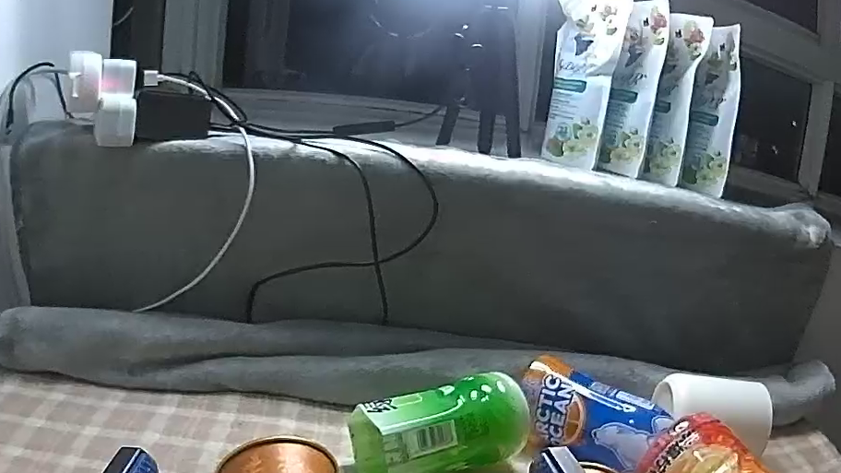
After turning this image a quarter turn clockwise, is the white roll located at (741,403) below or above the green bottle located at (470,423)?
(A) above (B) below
(B) below

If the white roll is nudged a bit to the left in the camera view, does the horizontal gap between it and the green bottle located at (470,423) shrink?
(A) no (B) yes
(B) yes

